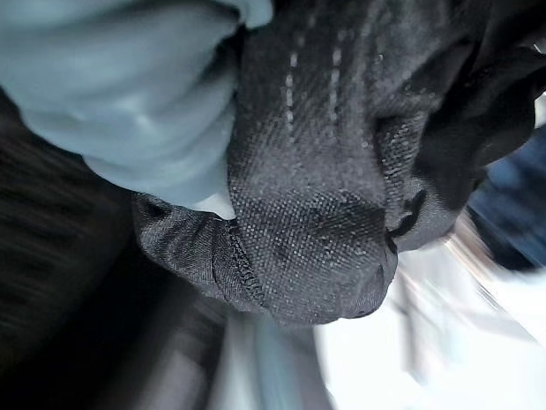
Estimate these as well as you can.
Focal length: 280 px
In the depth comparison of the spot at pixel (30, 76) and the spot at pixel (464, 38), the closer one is the spot at pixel (30, 76).
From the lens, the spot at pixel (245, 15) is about 63 millimeters away.
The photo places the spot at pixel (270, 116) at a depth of 70 millimeters.
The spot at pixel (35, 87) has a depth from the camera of 60 millimeters.
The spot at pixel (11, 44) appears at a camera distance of 52 millimeters.
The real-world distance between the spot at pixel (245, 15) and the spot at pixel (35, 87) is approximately 49 millimeters.
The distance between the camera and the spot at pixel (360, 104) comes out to 69 millimeters.
